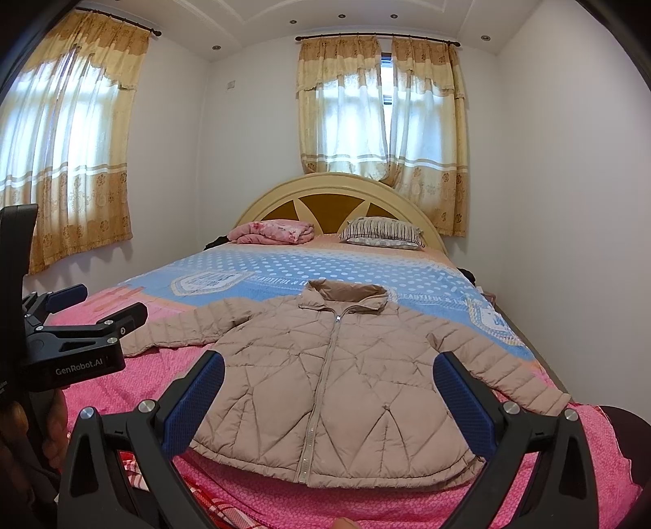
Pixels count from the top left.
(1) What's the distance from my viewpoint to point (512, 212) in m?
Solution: Roughly 1.71 meters.
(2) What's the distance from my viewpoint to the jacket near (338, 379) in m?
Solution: Roughly 0.41 meters.
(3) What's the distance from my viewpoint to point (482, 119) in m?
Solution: Roughly 1.61 meters.
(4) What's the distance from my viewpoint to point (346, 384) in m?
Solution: Roughly 0.40 meters.
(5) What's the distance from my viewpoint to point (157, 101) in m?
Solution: Roughly 1.45 meters.
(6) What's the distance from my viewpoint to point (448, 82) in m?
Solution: Roughly 1.53 meters.
